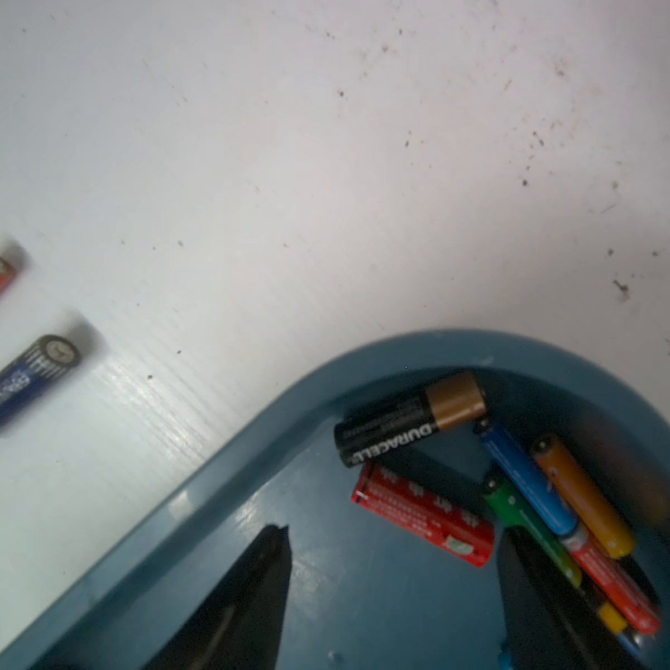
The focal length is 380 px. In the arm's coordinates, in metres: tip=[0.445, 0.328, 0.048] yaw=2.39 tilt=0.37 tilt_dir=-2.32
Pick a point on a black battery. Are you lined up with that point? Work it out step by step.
Black battery: pixel (408, 420)
Going straight down, the gripper lands at: (386, 495)
Error right in the image ≈ 0.006 m
Error up in the image ≈ 0.024 m
Image right, in the arm's axes = (cos(yaw), sin(yaw)) = (cos(2.39), sin(2.39)) = (-0.731, 0.683)
Image up, in the arm's axes = (-sin(yaw), cos(yaw)) = (-0.683, -0.731)
Move = error right × image right + error up × image up = 0.006 × (-0.731, 0.683) + 0.024 × (-0.683, -0.731) = (-0.021, -0.013) m
New position = tip + move = (0.445, 0.328) + (-0.021, -0.013) = (0.424, 0.315) m
Length of the move = √((-0.021)² + (-0.013)²) = 0.025 m
Lined up (within 0.02 m)? 0.025 ≥ 0.02, so no
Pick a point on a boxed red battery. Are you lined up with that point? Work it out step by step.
Boxed red battery: pixel (422, 517)
Going straight down, the gripper lands at: (386, 495)
Error right in the image ≈ 0.011 m
Error up in the image ≈ -0.006 m
Image right, in the arm's axes = (cos(yaw), sin(yaw)) = (cos(2.39), sin(2.39)) = (-0.731, 0.683)
Image up, in the arm's axes = (-sin(yaw), cos(yaw)) = (-0.683, -0.731)
Move = error right × image right + error up × image up = 0.011 × (-0.731, 0.683) + (-0.006) × (-0.683, -0.731) = (-0.004, 0.012) m
New position = tip + move = (0.445, 0.328) + (-0.004, 0.012) = (0.441, 0.340) m
Length of the move = √((-0.004)² + 0.012²) = 0.013 m
Lined up (within 0.02 m)? 0.013 < 0.02, so yes
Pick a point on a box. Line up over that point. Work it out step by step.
Box: pixel (219, 464)
Going straight down, the gripper lands at: (386, 495)
Error right in the image ≈ -0.029 m
Error up in the image ≈ 0.033 m
Image right, in the arm's axes = (cos(yaw), sin(yaw)) = (cos(2.39), sin(2.39)) = (-0.731, 0.683)
Image up, in the arm's axes = (-sin(yaw), cos(yaw)) = (-0.683, -0.731)
Move = error right × image right + error up × image up = -0.029 × (-0.731, 0.683) + 0.033 × (-0.683, -0.731) = (-0.001, -0.044) m
New position = tip + move = (0.445, 0.328) + (-0.001, -0.044) = (0.444, 0.284) m
Length of the move = √((-0.001)² + (-0.044)²) = 0.044 m
Lined up before the move (within 0.02 m)? 0.044 ≥ 0.02, so no
